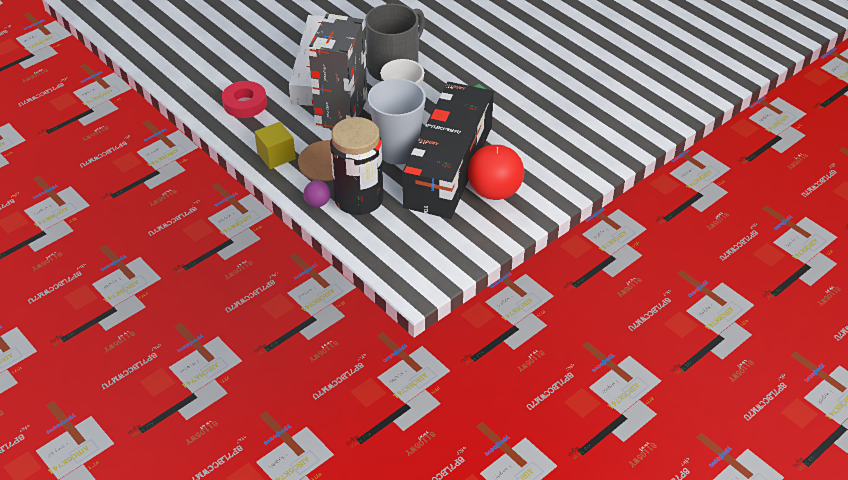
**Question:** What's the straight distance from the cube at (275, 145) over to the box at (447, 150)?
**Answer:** 0.26 meters

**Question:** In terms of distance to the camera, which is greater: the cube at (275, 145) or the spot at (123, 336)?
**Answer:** the spot at (123, 336)

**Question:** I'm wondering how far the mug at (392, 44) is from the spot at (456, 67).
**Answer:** 0.14 meters

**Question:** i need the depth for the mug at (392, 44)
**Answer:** 1.89 meters

